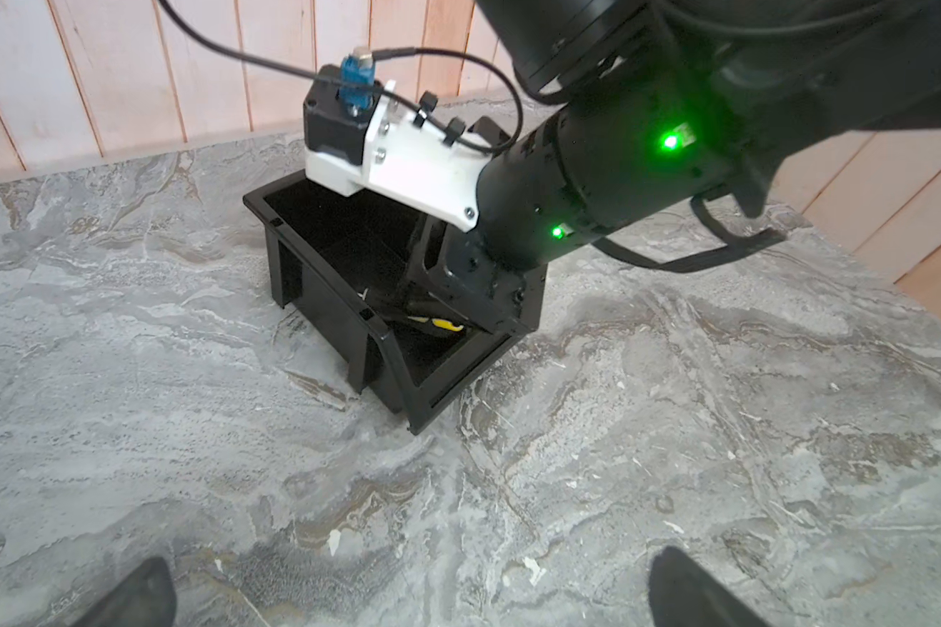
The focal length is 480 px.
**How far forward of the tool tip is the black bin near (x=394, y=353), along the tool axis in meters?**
Depth-wise, along the approach, the black bin lies in front of the fingers by 0.163 metres.

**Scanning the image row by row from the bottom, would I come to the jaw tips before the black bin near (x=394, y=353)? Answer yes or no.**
Yes.

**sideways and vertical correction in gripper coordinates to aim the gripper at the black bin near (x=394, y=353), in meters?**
The alignment correction needed for the black bin near (x=394, y=353) in the tool frame is 0.011 metres to the left and 0.057 metres down.

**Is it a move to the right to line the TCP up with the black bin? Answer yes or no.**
No.

